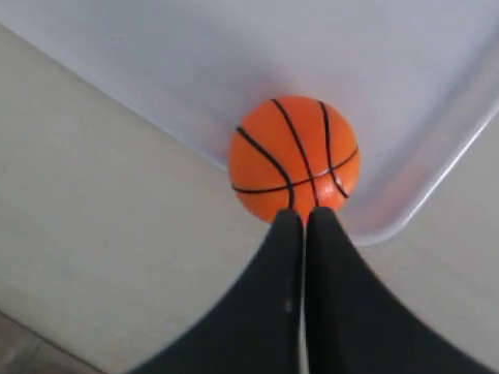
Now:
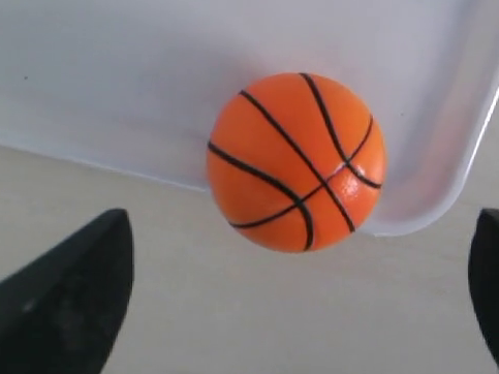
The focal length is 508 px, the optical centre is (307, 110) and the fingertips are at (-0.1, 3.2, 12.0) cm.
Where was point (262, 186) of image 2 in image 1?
[269, 167]
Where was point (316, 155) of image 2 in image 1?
[313, 158]
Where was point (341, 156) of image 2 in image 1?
[329, 165]
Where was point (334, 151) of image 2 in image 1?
[325, 160]
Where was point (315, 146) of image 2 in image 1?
[314, 152]
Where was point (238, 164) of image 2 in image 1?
[257, 147]
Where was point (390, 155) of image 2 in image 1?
[360, 180]
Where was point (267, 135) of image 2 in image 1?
[283, 134]
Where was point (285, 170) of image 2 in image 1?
[288, 161]
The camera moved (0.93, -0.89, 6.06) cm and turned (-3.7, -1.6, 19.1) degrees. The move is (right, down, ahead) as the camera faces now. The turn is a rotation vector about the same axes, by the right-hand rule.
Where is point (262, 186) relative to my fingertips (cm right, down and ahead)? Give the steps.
Same point in image 1: (269, 167)
Lens distortion: small
Corrected for the turn = (269, 167) rotated by (3.7, 1.6, -19.1) degrees = (298, 141)
Parallax in y = 141 − 186 = -45 px
Pixels from centre = 141 − 110 = 31 px
Depth = (focal length × move down − pixels from centre × move ahead) / parallax = (508 × (-0.89) − 31 × 6.06) / (-45) = (-452.12 − 187.86) / (-45) = -639.98 / (-45) = 14.2 cm
Right of the camera = (x − centre x) × depth / focal length = (262 − 307) × 14.2 / 508 = -1.3 cm
Down from the camera = (y − centre y) × depth / focal length = (186 − 110) × 14.2 / 508 = 2.1 cm
From the fingertips = (right, down, depth) − fingertips = (-1.3, 2.1, 14.2) − (-0.1, 3.2, 12.0) = (-1.2, -1.1, 2.2) cm
Between the fingers? no
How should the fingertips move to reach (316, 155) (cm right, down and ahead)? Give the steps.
Same point in image 1: (313, 158)
Lens distortion: small
Corrected for the turn = (313, 158) rotated by (3.7, 1.6, -19.1) degrees = (337, 119)
Parallax in y = 119 − 155 = -36 px
Pixels from centre = 119 − 110 = 9 px
Depth = (focal length × move down − pixels from centre × move ahead) / parallax = (508 × (-0.89) − 9 × 6.06) / (-36) = (-452.12 − 54.54) / (-36) = -506.66 / (-36) = 14.1 cm
Right of the camera = (x − centre x) × depth / focal length = (316 − 307) × 14.1 / 508 = 0.2 cm
Down from the camera = (y − centre y) × depth / focal length = (155 − 110) × 14.1 / 508 = 1.2 cm
From the fingertips = (right, down, depth) − fingertips = (0.2, 1.2, 14.1) − (-0.1, 3.2, 12.0) = (0.3, -2.0, 2.1) cm
Between the fingers? no
